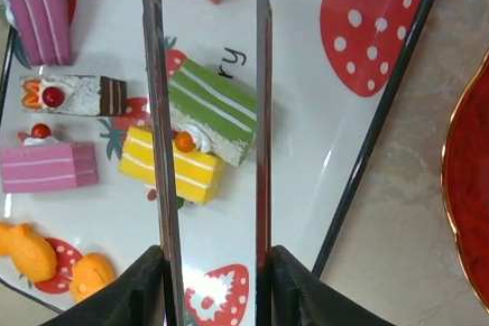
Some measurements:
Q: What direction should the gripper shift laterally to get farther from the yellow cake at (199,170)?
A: right
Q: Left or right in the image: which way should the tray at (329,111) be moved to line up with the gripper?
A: left
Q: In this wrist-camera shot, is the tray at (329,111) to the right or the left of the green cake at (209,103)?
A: right
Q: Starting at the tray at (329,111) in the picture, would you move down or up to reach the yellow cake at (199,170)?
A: down
